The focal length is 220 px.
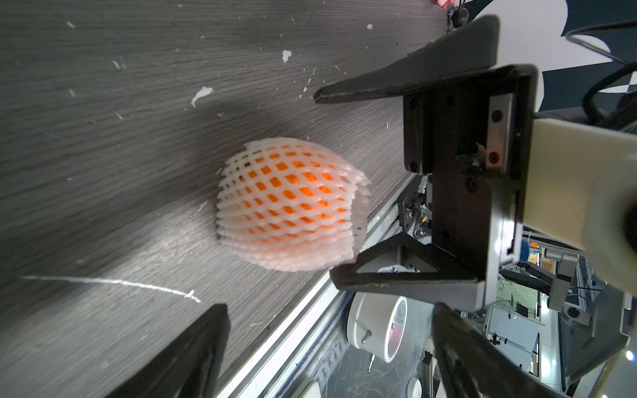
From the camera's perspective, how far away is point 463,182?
0.125 m

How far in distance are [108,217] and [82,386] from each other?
0.079m

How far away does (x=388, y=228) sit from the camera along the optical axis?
0.356 meters

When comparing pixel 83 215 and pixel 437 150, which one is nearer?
pixel 83 215

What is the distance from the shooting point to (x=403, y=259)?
15.8cm

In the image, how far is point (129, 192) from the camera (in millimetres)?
113

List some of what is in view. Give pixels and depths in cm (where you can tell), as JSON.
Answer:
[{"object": "soft white diamond-mesh foam net", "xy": [286, 207]}, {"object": "grey woodgrain tabletop", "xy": [104, 137], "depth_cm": 10.4}]

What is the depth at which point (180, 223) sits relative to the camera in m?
0.132

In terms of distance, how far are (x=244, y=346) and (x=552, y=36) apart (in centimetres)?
73.8

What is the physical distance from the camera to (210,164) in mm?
141

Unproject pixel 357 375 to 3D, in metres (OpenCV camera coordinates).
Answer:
(0.048, 0.251, 0.323)

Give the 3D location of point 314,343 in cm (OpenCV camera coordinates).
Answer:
(-1.1, 15.6, 24.3)

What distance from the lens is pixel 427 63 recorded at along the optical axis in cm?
10.0

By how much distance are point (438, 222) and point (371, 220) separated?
0.539 ft

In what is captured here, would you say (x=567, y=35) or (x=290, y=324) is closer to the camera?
(x=290, y=324)

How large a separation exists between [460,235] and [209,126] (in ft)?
0.537

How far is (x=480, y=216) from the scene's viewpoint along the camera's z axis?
0.386ft

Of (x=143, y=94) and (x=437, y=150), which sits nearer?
(x=143, y=94)
